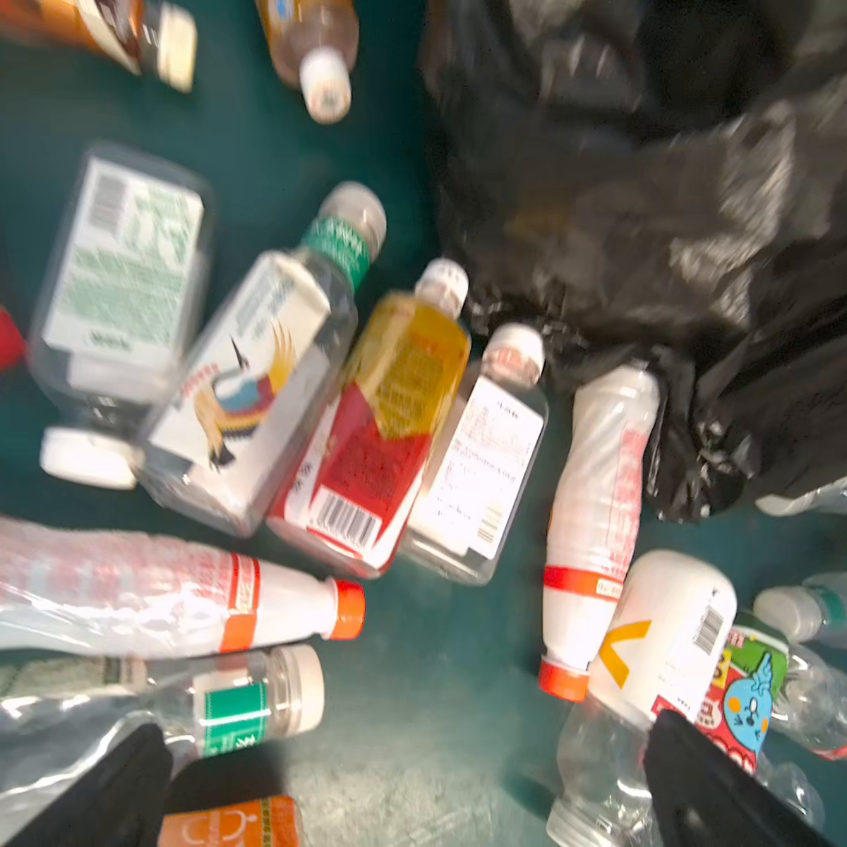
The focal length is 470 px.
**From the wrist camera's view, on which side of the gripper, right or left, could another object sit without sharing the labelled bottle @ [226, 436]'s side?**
right

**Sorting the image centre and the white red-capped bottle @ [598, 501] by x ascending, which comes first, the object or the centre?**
the centre

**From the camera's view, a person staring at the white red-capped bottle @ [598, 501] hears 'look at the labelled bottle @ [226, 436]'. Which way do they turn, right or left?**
left

